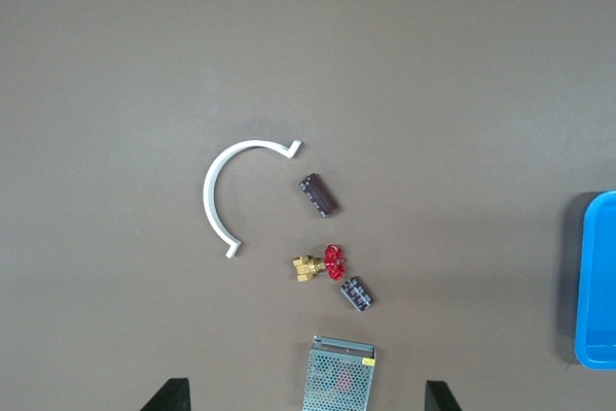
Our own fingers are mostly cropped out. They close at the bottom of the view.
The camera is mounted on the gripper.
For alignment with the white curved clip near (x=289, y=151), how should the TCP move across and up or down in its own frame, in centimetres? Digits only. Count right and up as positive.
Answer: [-5.1, 16.7]
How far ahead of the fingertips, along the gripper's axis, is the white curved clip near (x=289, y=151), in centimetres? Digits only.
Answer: 41.2
